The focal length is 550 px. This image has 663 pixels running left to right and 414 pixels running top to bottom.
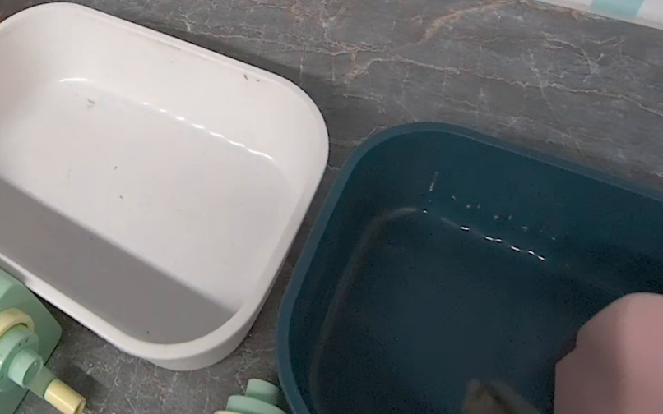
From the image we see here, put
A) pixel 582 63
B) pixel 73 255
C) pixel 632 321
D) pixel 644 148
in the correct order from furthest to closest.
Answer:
pixel 582 63
pixel 644 148
pixel 73 255
pixel 632 321

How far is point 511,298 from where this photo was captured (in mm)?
340

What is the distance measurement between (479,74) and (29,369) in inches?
13.25

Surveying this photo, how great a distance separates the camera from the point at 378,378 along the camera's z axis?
0.31m

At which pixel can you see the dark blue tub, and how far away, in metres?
[380, 257], 0.344 metres

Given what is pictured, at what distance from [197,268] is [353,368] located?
0.10m

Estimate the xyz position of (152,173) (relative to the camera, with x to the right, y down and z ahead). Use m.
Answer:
(-0.121, -0.021, 0.359)

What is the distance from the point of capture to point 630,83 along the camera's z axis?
0.42 meters

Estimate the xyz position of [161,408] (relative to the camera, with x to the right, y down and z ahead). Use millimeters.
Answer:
(-92, 99, 297)

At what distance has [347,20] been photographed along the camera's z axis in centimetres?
43.9

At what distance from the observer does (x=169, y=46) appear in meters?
0.34

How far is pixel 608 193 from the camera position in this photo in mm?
306

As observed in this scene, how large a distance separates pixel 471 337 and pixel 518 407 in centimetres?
23.1

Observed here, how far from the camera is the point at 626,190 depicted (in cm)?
30.1

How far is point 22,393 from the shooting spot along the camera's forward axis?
0.29m

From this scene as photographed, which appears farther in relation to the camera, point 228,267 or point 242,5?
point 242,5

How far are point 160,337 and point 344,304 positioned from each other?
10.4cm

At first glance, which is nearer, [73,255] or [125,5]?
[73,255]
